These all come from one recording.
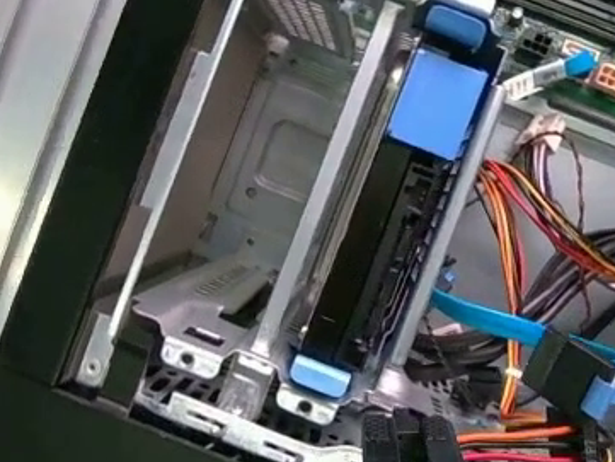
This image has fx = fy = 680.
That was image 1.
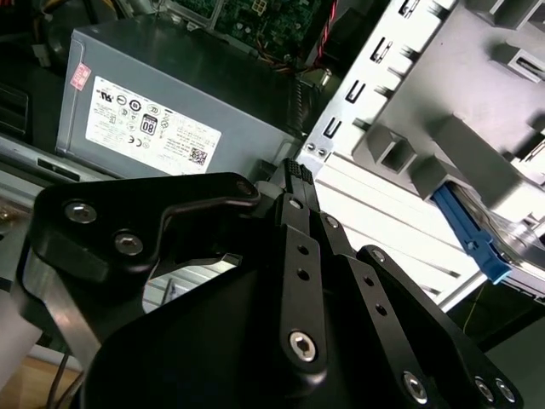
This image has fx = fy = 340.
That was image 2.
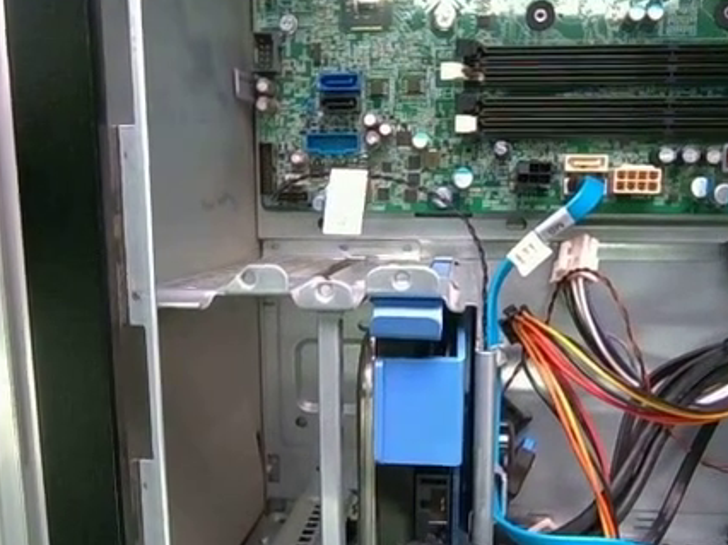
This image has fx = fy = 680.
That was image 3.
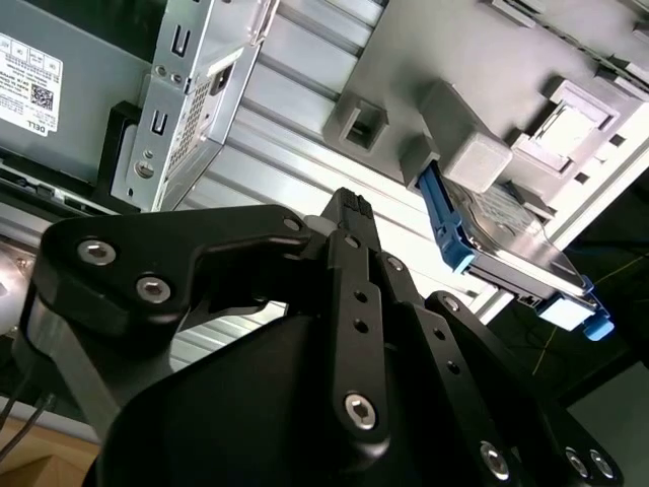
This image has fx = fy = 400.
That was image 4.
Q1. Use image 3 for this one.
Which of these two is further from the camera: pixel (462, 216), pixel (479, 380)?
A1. pixel (462, 216)

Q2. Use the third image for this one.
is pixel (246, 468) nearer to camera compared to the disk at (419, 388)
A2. no

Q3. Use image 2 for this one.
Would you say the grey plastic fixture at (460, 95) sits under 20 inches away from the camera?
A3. yes

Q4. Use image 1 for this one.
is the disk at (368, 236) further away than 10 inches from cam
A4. no

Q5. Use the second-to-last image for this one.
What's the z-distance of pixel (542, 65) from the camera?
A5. 10.8 inches

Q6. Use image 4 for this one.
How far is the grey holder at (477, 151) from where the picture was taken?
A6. 8.2 inches

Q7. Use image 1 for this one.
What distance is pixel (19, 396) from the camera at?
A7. 7.4 inches

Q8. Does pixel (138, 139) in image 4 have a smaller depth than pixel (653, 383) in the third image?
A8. yes

